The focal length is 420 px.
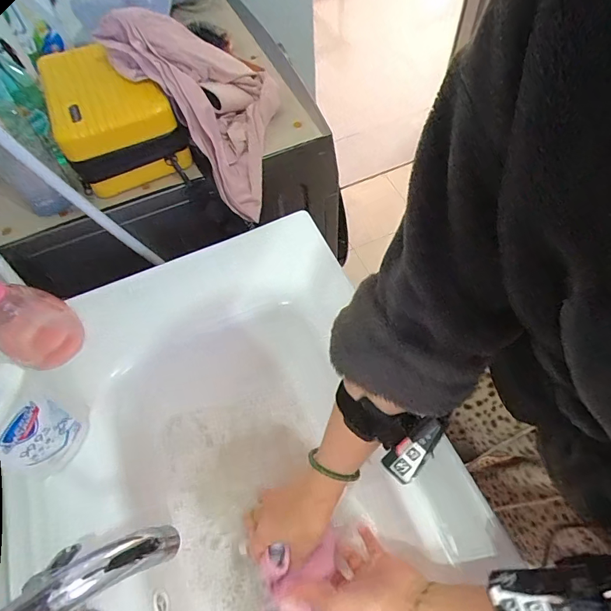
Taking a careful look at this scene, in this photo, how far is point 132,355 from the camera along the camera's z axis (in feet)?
1.816

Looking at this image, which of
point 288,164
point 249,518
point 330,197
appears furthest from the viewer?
point 330,197

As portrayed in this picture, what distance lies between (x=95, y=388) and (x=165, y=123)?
360 millimetres

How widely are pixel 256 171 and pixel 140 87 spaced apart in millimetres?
185

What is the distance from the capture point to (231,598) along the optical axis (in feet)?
1.586

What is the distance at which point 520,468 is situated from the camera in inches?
20.41

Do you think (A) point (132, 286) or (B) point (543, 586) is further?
(A) point (132, 286)

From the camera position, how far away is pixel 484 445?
1.912 feet

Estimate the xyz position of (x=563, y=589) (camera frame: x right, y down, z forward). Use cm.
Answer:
(17.3, 19.1, 27.9)

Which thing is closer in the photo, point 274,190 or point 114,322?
point 114,322

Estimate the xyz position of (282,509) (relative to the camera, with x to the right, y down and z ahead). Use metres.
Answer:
(-0.025, 0.221, 0.452)

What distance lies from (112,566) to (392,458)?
0.242 meters

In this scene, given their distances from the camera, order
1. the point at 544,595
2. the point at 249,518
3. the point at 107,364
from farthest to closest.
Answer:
1. the point at 107,364
2. the point at 249,518
3. the point at 544,595

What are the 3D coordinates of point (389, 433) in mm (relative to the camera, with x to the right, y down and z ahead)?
(89, 136, 441)

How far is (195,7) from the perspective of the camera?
2.776 feet

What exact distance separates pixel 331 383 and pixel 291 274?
0.533 ft

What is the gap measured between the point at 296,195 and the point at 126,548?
0.612 meters

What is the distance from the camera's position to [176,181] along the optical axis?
0.628 metres

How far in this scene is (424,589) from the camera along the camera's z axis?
1.213 feet

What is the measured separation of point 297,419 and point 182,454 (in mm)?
165

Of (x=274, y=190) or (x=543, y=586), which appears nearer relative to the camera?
(x=543, y=586)

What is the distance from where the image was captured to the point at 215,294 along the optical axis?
1.896 feet

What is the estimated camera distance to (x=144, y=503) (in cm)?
53.9
